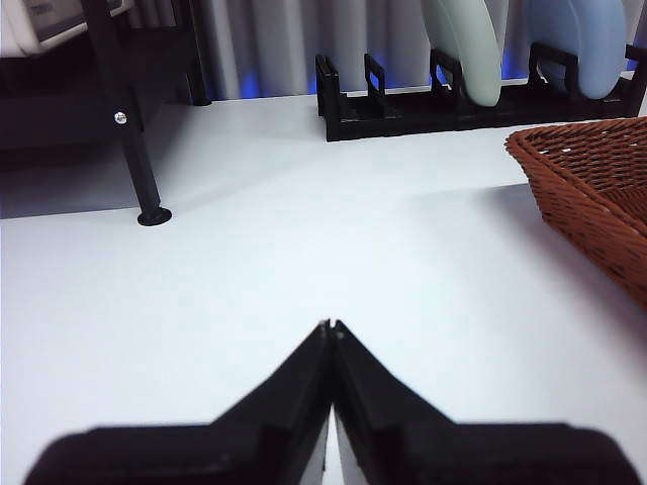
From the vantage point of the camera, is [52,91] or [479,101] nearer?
[52,91]

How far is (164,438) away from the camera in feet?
0.180

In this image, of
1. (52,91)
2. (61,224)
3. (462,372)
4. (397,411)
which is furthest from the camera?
(61,224)

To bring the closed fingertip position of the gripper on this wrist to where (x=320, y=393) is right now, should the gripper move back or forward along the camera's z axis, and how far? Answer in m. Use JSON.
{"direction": "back", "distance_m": 0.031}

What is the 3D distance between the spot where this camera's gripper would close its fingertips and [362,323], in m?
0.155

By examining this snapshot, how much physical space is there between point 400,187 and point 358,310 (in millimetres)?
184

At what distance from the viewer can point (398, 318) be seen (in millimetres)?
287

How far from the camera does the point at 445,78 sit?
633 millimetres

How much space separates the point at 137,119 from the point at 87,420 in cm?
22.9

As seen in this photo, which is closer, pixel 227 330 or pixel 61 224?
pixel 227 330

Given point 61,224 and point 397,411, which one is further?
point 61,224

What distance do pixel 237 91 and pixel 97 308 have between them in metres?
0.513

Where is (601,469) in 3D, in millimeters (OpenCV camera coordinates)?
(30, 26, 52)

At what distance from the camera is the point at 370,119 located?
0.552 metres

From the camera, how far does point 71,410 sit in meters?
0.237

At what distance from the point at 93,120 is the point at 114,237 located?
0.309ft

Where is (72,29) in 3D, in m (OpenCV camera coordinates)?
(-0.218, -0.180, 0.388)

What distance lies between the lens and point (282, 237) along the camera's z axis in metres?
0.371

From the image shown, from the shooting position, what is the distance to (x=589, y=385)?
24.1cm

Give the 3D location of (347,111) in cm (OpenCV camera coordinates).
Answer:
(2.0, -16.7, 58.3)

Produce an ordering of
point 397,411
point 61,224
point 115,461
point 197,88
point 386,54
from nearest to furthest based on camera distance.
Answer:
1. point 115,461
2. point 397,411
3. point 61,224
4. point 197,88
5. point 386,54

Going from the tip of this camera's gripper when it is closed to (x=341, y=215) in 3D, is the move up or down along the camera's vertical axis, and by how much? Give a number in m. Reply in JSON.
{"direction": "up", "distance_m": 0.051}

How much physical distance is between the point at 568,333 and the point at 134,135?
334 millimetres

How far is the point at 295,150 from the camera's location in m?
0.534

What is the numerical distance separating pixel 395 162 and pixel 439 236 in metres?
0.155

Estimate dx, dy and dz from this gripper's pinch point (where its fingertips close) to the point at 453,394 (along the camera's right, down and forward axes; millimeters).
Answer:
(63, 52, 106)

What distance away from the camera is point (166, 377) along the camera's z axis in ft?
0.831
